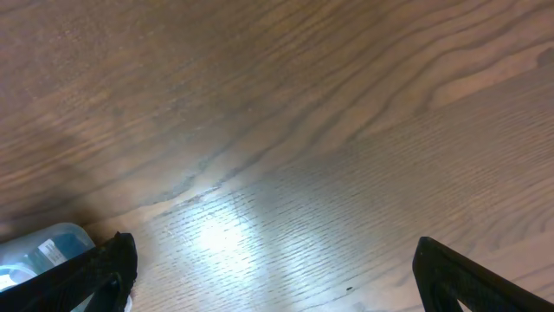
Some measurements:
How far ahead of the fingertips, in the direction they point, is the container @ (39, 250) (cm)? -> 8.8 centimeters.
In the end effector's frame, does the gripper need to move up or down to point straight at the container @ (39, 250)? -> Down.
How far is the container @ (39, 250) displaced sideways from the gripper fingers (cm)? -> Left by 17.8 centimeters.
